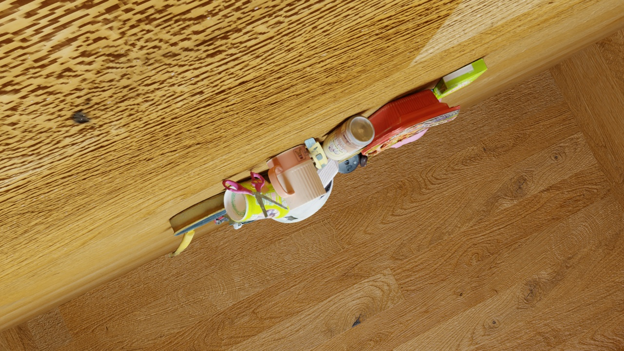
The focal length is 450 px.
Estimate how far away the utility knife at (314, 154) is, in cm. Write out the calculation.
Edge pixels: (309, 138), (323, 167)
Actual size across the view ≈ 6.5 cm
Size in the image = √((323 − 309)² + (167 − 138)²) = 32 px
Depth = focal length × actual size / size in the image = 450 × 6.5 / 32 = 91.4 cm
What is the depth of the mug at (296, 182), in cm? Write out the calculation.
Edge pixels: (282, 152), (307, 202)
Actual size across the view ≈ 10.7 cm
Size in the image = √((307 − 282)² + (202 − 152)²) = 56 px
Depth = focal length × actual size / size in the image = 450 × 10.7 / 56 = 86.0 cm
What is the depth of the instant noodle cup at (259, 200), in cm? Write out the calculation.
Edge pixels: (224, 207), (288, 207)
Actual size across the view ≈ 14.2 cm
Size in the image = 288 − 224 = 64 px
Depth = focal length × actual size / size in the image = 450 × 14.2 / 64 = 99.8 cm
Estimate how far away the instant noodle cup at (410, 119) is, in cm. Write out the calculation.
Edge pixels: (361, 152), (460, 107)
Actual size across the view ≈ 22.4 cm
Size in the image = √((460 − 361)² + (152 − 107)²) = 109 px
Depth = focal length × actual size / size in the image = 450 × 22.4 / 109 = 92.5 cm
